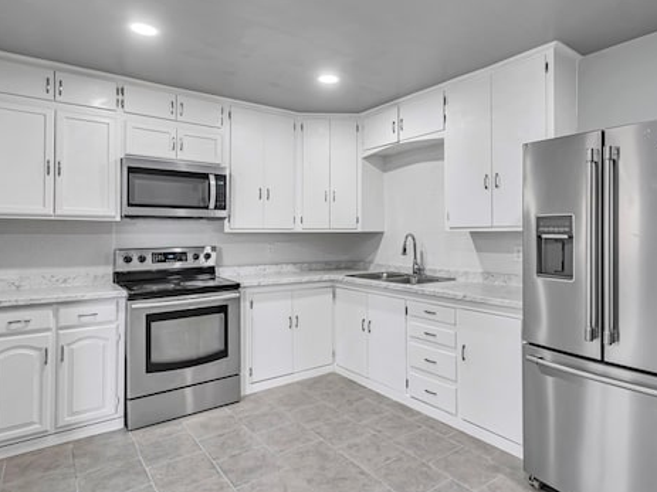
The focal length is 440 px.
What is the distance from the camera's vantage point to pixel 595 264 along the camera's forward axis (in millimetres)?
1957

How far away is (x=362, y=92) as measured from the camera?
12.0 feet

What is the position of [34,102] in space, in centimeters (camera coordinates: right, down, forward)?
(-196, -97, 308)

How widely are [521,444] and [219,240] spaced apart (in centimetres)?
293

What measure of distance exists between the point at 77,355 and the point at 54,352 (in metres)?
0.13

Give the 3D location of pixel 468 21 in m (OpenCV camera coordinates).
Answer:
(0.79, -1.25, 2.36)

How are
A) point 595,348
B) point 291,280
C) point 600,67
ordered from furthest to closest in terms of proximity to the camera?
point 291,280 → point 600,67 → point 595,348

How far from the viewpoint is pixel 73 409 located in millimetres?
3046

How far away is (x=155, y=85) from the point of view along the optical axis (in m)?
3.50

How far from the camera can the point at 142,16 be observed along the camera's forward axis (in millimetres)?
2411

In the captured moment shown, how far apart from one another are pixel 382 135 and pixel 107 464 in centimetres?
318

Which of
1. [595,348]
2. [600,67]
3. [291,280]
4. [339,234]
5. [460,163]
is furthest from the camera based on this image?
[339,234]

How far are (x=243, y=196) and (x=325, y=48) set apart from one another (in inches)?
64.6

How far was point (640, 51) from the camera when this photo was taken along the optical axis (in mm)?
2476

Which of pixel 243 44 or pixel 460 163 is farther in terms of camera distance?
pixel 460 163

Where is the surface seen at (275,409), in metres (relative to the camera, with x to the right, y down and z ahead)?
(-0.39, 1.24, 3.47)

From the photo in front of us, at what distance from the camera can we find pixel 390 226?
14.8 feet

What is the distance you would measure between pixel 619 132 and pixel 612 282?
26.5 inches

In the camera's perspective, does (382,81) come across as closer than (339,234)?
Yes

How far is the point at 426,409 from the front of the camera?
10.7ft

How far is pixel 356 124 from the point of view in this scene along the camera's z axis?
14.2ft

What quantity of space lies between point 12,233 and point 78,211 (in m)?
0.50

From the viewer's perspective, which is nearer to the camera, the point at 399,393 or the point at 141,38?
the point at 141,38
